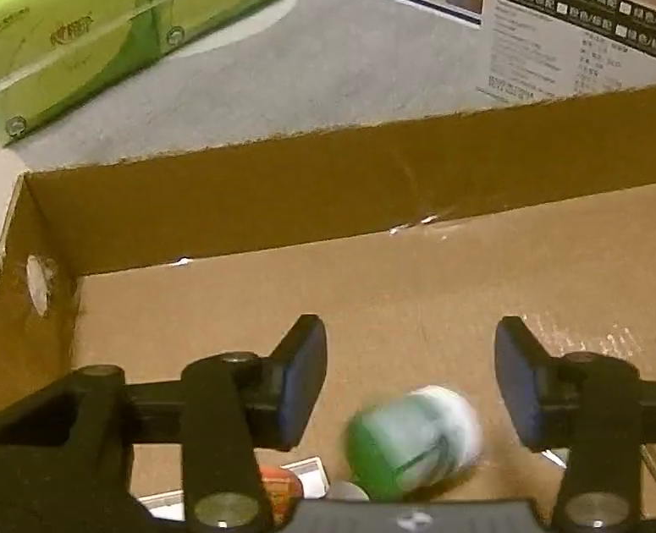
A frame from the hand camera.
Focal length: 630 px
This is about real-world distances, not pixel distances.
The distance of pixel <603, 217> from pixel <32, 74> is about 32.3 centimeters.
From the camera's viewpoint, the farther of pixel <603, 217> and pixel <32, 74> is pixel <32, 74>.
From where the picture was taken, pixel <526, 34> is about 31.3 centimeters away.
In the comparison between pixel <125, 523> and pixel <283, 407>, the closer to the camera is pixel <125, 523>.
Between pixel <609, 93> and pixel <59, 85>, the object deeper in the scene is pixel <59, 85>.
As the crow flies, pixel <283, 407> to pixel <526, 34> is 28.0 centimeters.
